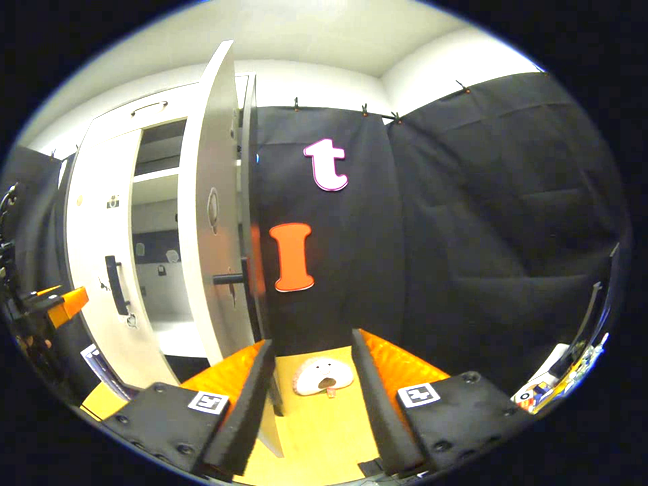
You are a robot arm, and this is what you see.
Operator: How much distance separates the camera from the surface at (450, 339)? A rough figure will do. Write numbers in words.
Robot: thirty-four centimetres
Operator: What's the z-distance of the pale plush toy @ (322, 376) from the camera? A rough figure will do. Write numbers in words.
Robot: twenty-five centimetres
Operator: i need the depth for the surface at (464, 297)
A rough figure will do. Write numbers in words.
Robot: thirty-three centimetres
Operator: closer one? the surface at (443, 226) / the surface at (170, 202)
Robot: the surface at (170, 202)
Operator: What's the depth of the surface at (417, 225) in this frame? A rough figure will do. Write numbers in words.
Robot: forty-two centimetres
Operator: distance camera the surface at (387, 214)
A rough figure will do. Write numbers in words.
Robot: forty-three centimetres
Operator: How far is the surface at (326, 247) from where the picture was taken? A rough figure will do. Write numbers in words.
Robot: forty centimetres
